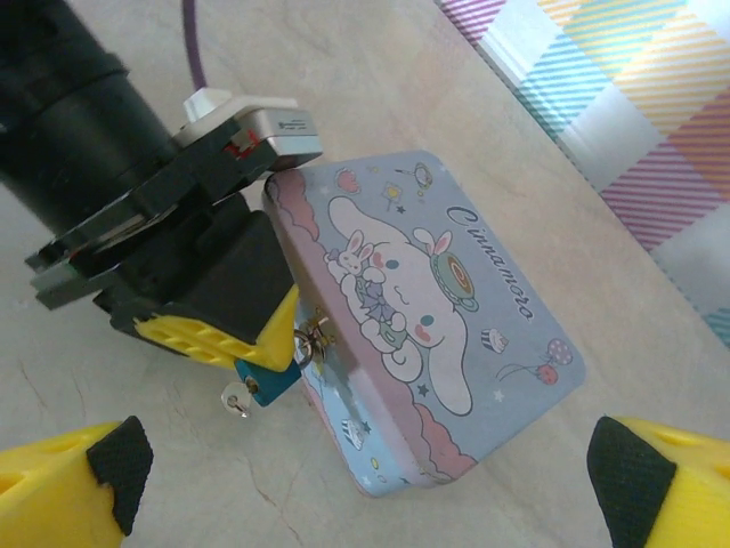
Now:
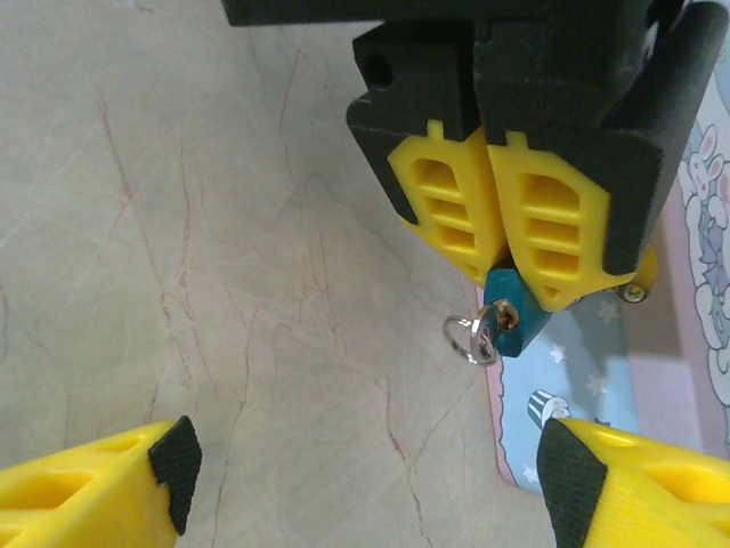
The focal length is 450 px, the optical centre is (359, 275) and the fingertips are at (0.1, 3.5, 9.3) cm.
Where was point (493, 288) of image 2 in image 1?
[241, 372]
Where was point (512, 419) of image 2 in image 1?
[346, 450]
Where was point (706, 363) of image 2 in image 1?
[382, 363]
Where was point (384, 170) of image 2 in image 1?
[145, 339]
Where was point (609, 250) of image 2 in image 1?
[238, 336]
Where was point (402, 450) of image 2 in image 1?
[271, 499]
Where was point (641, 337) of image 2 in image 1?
[346, 364]
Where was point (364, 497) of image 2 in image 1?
[249, 540]
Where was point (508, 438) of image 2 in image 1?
[352, 465]
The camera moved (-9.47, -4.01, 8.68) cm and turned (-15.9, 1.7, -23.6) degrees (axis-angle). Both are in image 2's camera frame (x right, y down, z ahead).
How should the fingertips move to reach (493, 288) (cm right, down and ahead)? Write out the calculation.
In image 1: (241, 372)
Lens distortion: small
Without the rotation = (241, 372) rotated by (15.9, -1.7, 23.6) degrees = (224, 191)
Shift in x = 224 - 493 = -269 px
Pixels from centre = 224 - 359 = -135 px
Depth = (focal length * move right - pixels from centre * move ahead) / shift = (450 * (-9.47) - (-135) * 8.68) / (-269) = (-4261.5 - (-1171.8)) / (-269) = -3089.7 / (-269) = 11.5 cm
Right of the camera = (x - centre x) * depth / focal length = (493 - 359) * 11.5 / 450 = 3.4 cm
Down from the camera = (y - centre y) * depth / focal length = (288 - 275) * 11.5 / 450 = 0.3 cm
From the fingertips = (right, down, depth) - fingertips = (3.4, 0.3, 11.5) - (0.1, 3.5, 9.3) = (3.3, -3.2, 2.2) cm
Would the fingertips close on that exact spot? no
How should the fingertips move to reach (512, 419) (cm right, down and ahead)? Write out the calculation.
In image 1: (346, 450)
Lens distortion: small
Without the rotation = (346, 450) rotated by (15.9, -1.7, 23.6) degrees = (294, 300)
Shift in x = 294 - 512 = -218 px
Pixels from centre = 294 - 359 = -65 px
Depth = (focal length * move right - pixels from centre * move ahead) / shift = (450 * (-9.47) - (-65) * 8.68) / (-218) = (-4261.5 - (-564.2)) / (-218) = -3697.3 / (-218) = 17.0 cm
Right of the camera = (x - centre x) * depth / focal length = (512 - 359) * 17.0 / 450 = 5.8 cm
Down from the camera = (y - centre y) * depth / focal length = (419 - 275) * 17.0 / 450 = 5.4 cm
From the fingertips = (right, down, depth) - fingertips = (5.8, 5.4, 17.0) - (0.1, 3.5, 9.3) = (5.7, 1.9, 7.7) cm
Would the fingertips close on that exact spot? no
